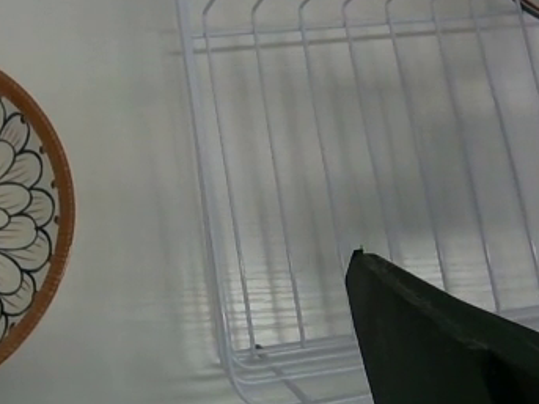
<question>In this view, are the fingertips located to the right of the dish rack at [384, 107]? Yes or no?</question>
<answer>no</answer>
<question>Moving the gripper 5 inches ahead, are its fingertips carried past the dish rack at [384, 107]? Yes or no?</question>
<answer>no</answer>
